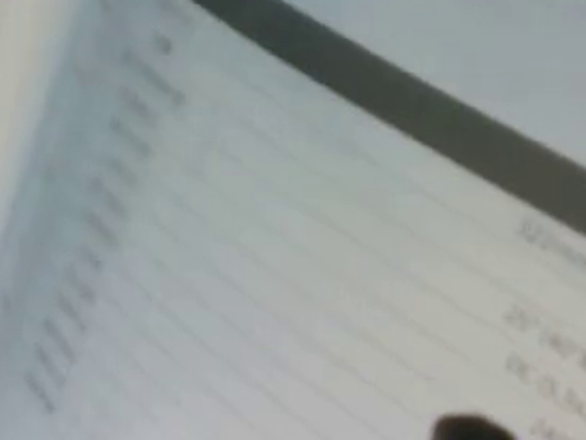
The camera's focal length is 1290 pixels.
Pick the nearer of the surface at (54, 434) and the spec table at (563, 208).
spec table at (563, 208)
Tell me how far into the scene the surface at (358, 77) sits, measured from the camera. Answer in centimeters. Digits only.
17.7
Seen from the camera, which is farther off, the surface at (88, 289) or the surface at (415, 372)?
surface at (88, 289)
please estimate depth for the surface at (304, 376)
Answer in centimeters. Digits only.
18.5
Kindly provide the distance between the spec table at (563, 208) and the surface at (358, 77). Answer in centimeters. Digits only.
3.4
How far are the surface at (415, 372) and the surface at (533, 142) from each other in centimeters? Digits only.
3.5
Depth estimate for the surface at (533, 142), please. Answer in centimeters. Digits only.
16.3
